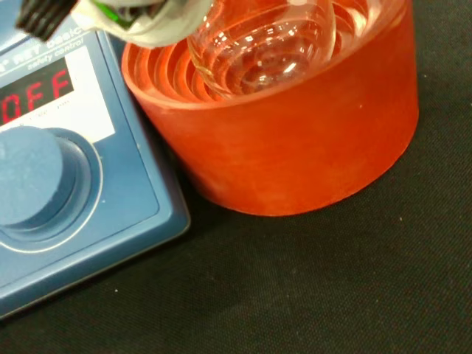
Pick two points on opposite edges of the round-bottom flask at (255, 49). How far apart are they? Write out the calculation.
Actual size ≈ 4.7 cm
Endpoints: (189, 49), (332, 49)
Apparent size = 332 − 189 = 143 px
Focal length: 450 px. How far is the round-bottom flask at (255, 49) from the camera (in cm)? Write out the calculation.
Depth = focal length × actual size ÷ apparent size = 450 × 4.7 ÷ 143 = 14.8 cm
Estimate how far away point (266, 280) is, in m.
0.137
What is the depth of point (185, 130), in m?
0.130
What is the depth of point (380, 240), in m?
0.134
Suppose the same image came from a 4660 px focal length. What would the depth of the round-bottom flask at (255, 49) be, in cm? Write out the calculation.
Depth = focal length × actual size ÷ apparent size = 4660 × 4.7 ÷ 143 = 153.2 cm
